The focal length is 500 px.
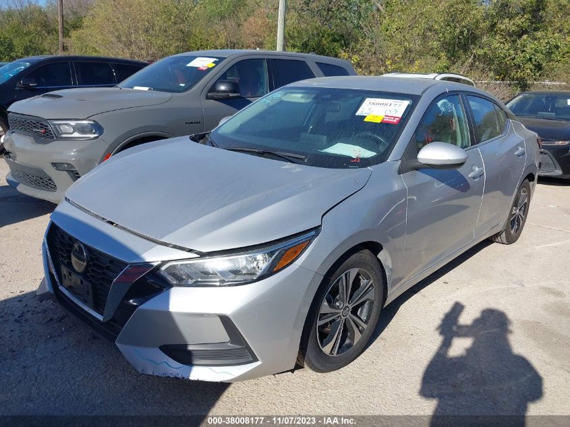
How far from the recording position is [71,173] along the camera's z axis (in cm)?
462

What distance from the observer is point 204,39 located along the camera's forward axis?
26797 mm

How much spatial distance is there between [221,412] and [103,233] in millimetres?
1084

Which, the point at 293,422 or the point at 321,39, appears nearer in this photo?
the point at 293,422

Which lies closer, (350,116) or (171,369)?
(171,369)

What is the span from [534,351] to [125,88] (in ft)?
15.8

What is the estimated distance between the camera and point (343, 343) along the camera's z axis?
2955 millimetres

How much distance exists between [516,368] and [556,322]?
86 cm

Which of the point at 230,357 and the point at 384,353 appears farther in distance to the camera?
the point at 384,353

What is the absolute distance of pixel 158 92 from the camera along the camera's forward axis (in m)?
5.53

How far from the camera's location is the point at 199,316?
2.26 m

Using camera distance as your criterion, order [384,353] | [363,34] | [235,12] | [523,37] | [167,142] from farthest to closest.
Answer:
[235,12], [363,34], [523,37], [167,142], [384,353]

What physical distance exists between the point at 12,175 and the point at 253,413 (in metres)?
4.00

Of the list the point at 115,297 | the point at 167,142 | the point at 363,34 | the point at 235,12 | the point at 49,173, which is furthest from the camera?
the point at 235,12

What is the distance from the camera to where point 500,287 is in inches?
168

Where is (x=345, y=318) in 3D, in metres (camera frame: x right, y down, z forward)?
(0.35, 0.60, 2.86)

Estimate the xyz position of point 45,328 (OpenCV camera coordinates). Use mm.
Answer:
(-1523, 729, 3180)

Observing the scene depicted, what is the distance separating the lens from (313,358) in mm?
2684

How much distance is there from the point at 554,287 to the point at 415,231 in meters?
1.91

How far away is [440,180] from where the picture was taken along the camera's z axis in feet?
11.4

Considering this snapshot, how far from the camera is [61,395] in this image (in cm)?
259

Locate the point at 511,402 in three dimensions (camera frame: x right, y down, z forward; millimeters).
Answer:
(1260, 1050, 2779)

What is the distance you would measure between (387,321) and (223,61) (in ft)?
12.6
